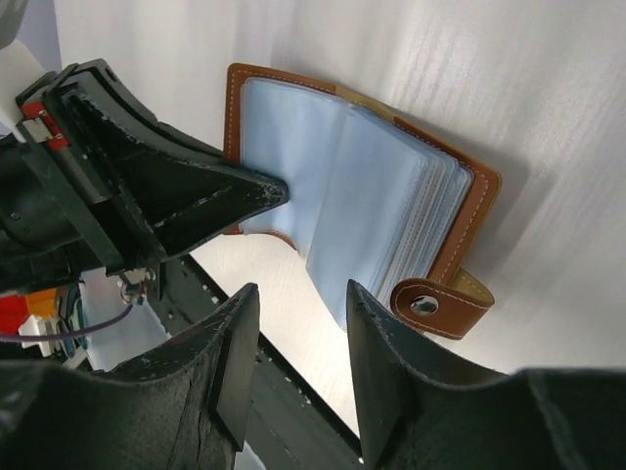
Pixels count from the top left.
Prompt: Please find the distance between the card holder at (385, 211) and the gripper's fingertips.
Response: 4.7 centimeters

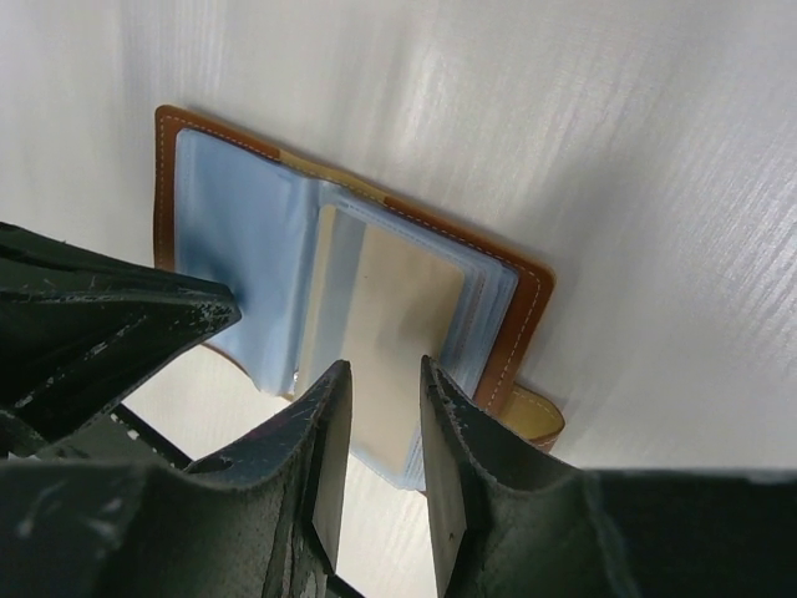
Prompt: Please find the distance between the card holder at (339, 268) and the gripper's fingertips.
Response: 3.9 centimeters

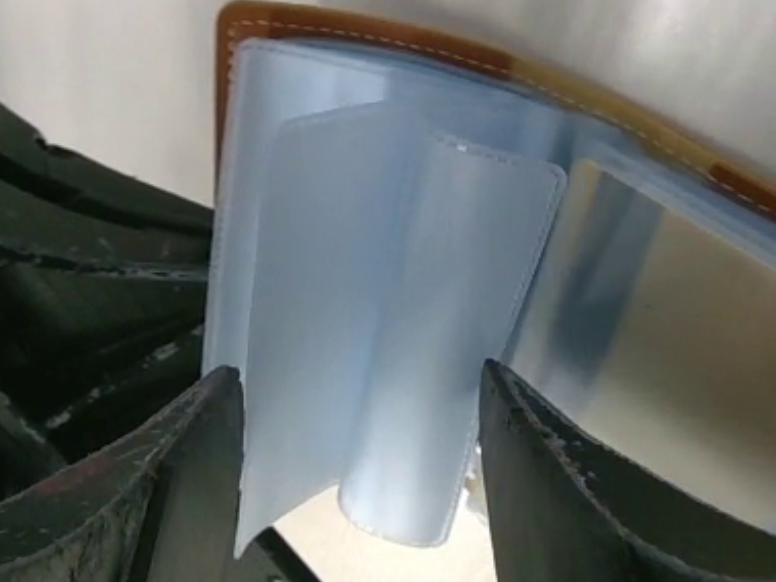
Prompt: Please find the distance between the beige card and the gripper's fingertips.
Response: 6.4 centimeters

